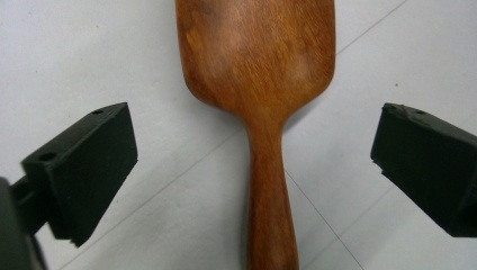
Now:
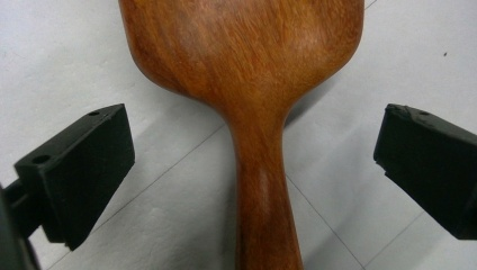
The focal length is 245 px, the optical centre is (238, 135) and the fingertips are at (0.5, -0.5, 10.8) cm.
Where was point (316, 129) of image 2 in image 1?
[305, 136]
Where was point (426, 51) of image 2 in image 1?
[383, 82]
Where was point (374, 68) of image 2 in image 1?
[346, 92]
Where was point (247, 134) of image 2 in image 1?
[259, 134]
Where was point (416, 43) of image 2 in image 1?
[376, 76]
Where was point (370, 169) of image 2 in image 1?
[349, 166]
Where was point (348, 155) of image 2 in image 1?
[329, 155]
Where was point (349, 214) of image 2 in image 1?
[329, 198]
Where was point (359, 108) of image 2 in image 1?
[336, 121]
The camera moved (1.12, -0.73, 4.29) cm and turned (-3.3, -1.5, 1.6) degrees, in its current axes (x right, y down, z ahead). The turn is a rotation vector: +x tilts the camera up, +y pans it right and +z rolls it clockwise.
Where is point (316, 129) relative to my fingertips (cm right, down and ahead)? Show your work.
In image 1: (305, 136)
Lens distortion: small
Corrected for the turn = (305, 136) rotated by (3.3, 1.5, -1.6) degrees = (312, 120)
Disparity in y = 120 − 129 = -9 px, too small to triangulate
Depth ≈ 11.4 cm
Right of the camera = (x − centre x) × depth / focal length = (316 − 238) × 11.4 / 245 = 3.6 cm
Down from the camera = (y − centre y) × depth / focal length = (129 − 135) × 11.4 / 245 = -0.3 cm
From the fingertips = (right, down, depth) − fingertips = (3.6, -0.3, 11.4) − (0.5, -0.5, 10.8) = (3.1, 0.2, 0.6) cm
If I closed now, would that point be between the fingertips? maybe
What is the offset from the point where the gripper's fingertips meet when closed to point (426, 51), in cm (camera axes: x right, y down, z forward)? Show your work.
In image 1: (383, 82)
Lens distortion: small
Corrected for the turn = (383, 82) rotated by (3.3, 1.5, -1.6) degrees = (392, 62)
Disparity in x = 392 − 426 = -34 px
Pixels from centre = 392 − 238 = 154 px
Depth = (focal length × move right − pixels from centre × move ahead) / disparity = (245 × 1.12 − 154 × 4.29) / (-34) = (274.4 − 660.66) / (-34) = -386.26 / (-34) = 11.4 cm
Right of the camera ≈ 8.9 cm
Down from the camera ≈ -4.0 cm
From the fingertips = (right, down, depth) − fingertips = (8.9, -4.0, 11.4) − (0.5, -0.5, 10.8) = (8.4, -3.5, 0.6) cm
If I closed now, would that point be between the fingertips? no
